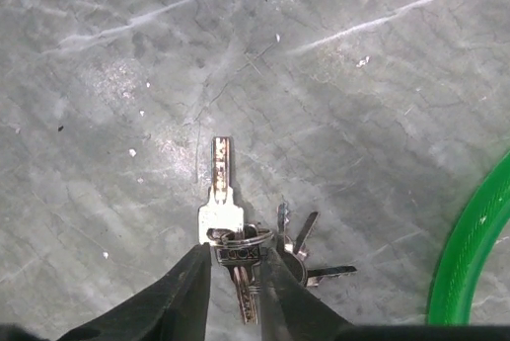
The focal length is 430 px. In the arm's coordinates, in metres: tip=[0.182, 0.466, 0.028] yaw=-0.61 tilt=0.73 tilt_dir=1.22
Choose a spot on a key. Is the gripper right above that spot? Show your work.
Key: at (219, 213)
Going straight down, the gripper lands at: (239, 248)
Error right in the image ≈ -0.008 m
Error up in the image ≈ 0.013 m
Image right, in the arm's axes = (cos(yaw), sin(yaw)) = (cos(-0.61), sin(-0.61)) = (0.820, -0.573)
Image up, in the arm's axes = (-sin(yaw), cos(yaw)) = (0.573, 0.820)
Move = error right × image right + error up × image up = -0.008 × (0.820, -0.573) + 0.013 × (0.573, 0.820) = (0.001, 0.015) m
Goal = tip + move = (0.182, 0.466) + (0.001, 0.015) = (0.183, 0.481) m
Length of the move = √(0.001² + 0.015²) = 0.015 m
Lined up (within 0.02 m)? 0.015 < 0.02, so yes
